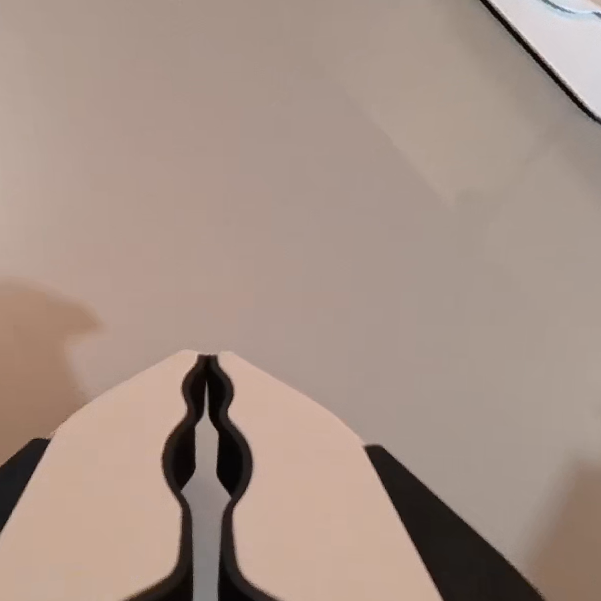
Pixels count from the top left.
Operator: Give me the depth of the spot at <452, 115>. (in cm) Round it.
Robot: Roughly 31 cm.
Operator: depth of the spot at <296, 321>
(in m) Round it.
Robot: Estimated at 0.20 m.
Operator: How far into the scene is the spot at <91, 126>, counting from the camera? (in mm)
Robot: Depth: 200 mm.
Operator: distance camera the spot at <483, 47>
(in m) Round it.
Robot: Depth: 0.36 m.
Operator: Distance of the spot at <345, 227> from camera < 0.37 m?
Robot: Yes.
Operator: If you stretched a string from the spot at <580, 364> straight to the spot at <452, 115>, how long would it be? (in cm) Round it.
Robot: That's roughly 14 cm.
